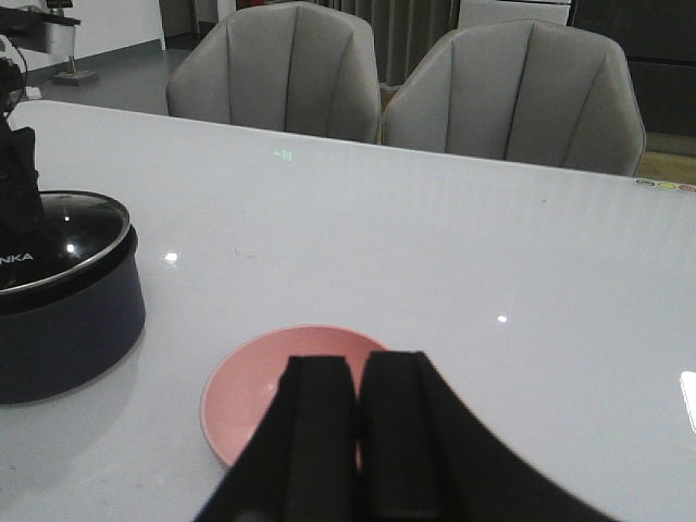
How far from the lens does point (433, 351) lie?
1.543 ft

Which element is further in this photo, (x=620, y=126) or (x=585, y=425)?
(x=620, y=126)

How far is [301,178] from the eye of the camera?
790mm

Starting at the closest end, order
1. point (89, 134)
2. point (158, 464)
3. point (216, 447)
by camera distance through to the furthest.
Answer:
point (216, 447)
point (158, 464)
point (89, 134)

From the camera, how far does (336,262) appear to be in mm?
592

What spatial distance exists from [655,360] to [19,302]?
0.504 m

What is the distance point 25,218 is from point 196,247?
228 millimetres

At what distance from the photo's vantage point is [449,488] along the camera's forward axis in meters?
0.071

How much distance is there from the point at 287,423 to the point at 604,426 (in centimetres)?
39.3

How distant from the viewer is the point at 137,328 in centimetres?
46.3

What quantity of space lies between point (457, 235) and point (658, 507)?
36.1 cm

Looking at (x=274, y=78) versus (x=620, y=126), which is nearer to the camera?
(x=620, y=126)

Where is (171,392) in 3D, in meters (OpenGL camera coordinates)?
(-0.135, -0.112, -0.421)

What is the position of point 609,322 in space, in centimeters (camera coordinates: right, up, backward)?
(25.2, -7.0, -51.5)

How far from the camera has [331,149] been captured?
89.3cm

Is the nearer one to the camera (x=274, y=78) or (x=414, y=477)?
(x=414, y=477)

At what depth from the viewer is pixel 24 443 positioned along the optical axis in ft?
1.231

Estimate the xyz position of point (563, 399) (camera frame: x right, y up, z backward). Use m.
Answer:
(0.173, -0.119, -0.426)

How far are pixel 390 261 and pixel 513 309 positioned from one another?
0.463ft

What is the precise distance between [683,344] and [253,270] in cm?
41.8

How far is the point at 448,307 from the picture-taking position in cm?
52.6

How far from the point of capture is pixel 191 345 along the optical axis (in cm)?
46.8

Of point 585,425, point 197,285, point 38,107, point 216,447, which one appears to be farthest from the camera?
point 38,107
